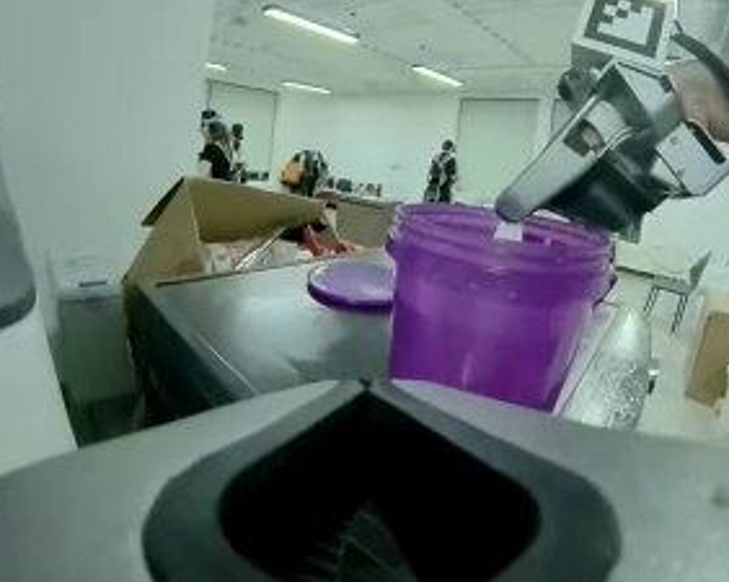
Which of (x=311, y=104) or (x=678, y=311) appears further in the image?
(x=311, y=104)

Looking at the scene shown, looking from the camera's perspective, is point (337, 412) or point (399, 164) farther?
point (399, 164)

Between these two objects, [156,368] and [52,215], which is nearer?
[156,368]

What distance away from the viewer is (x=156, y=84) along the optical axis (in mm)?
1170

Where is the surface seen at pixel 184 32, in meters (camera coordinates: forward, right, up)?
(1.166, -0.690, 0.939)

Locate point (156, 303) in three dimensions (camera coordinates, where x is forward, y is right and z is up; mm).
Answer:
(447, -250, -24)

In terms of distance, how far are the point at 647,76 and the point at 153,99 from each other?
1.485m

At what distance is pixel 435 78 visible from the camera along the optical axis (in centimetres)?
417.5

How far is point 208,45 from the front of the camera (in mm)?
1267

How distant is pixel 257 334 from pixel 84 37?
48.28 inches

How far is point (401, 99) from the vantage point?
4419 mm

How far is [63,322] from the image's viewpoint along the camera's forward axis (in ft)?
2.674

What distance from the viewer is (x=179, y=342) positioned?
0.393 metres

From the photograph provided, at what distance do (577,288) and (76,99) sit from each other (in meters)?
1.419

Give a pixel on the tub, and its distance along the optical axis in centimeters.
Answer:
(497, 298), 23.1 centimeters

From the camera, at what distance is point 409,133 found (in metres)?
4.467

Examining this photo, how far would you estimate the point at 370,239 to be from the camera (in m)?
4.726

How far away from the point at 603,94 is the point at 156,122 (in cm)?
146.4
